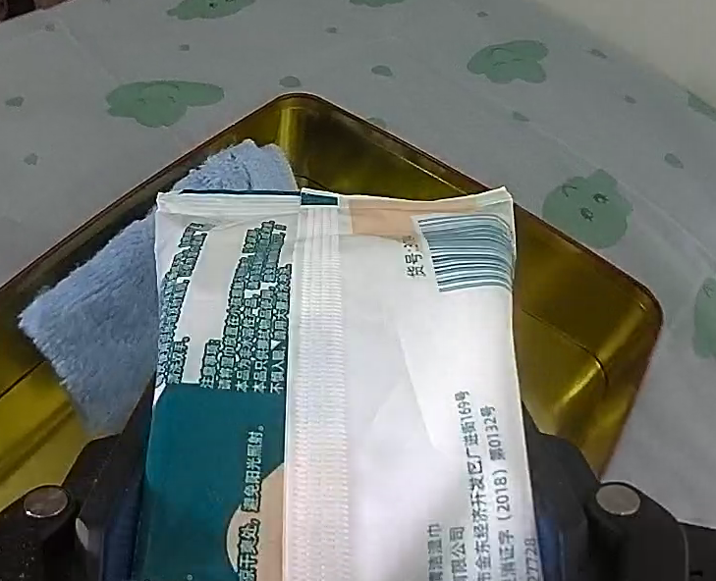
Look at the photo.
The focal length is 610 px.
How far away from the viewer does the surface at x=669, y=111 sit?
Roughly 35.3 centimetres from the viewpoint.
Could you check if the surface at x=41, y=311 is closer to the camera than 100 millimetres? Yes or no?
no
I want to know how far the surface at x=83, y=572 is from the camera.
I'd estimate 7.0 centimetres.
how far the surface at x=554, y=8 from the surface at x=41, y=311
About 42.5 centimetres.
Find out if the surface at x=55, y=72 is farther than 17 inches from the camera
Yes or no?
no
